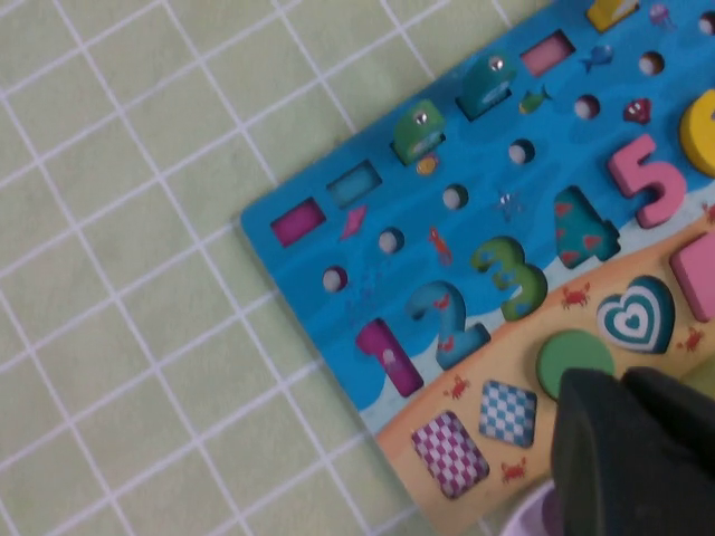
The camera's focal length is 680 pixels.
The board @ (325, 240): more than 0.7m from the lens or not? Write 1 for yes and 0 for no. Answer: 0
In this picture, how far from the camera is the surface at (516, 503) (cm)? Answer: I'd estimate 30.5cm.
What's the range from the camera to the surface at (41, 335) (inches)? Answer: Looks like 13.0in.
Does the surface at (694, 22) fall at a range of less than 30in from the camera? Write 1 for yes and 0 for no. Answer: 1
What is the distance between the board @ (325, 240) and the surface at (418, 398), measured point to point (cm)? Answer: The distance is about 8.6cm.
